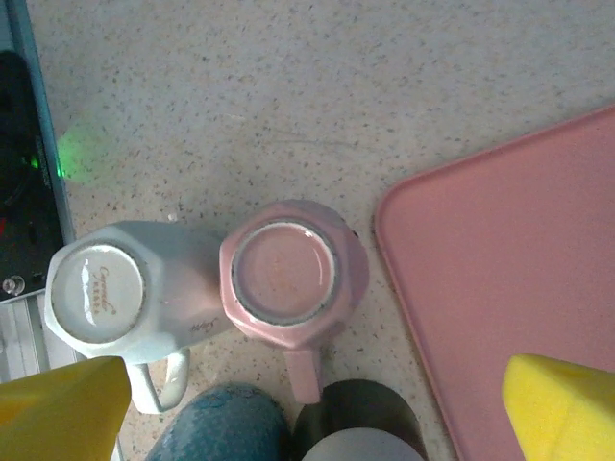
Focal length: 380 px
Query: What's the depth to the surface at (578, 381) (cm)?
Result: approximately 7.4 cm
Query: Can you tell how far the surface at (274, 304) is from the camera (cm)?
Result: approximately 16.2 cm
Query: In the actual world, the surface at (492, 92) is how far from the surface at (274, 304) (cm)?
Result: approximately 23.3 cm
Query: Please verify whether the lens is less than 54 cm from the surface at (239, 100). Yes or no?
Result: yes
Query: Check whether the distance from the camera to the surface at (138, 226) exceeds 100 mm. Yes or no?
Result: yes
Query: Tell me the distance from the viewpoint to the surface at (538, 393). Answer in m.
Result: approximately 0.080 m
